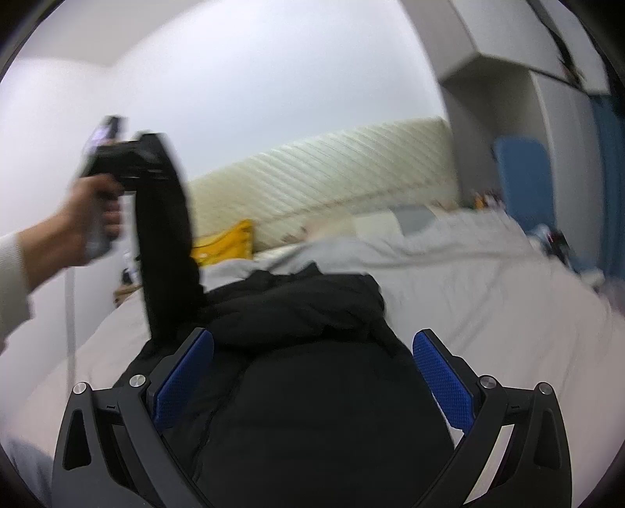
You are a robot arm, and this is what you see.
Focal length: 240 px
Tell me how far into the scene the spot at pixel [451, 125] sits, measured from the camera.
The depth is 99.1 centimetres.
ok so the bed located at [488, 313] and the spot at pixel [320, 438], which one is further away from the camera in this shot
Probably the bed located at [488, 313].
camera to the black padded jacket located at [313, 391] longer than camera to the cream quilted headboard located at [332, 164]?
No.
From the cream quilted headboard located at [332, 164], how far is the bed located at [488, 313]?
Roughly 99.8 centimetres in a straight line.
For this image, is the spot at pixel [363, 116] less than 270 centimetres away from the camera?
Yes.
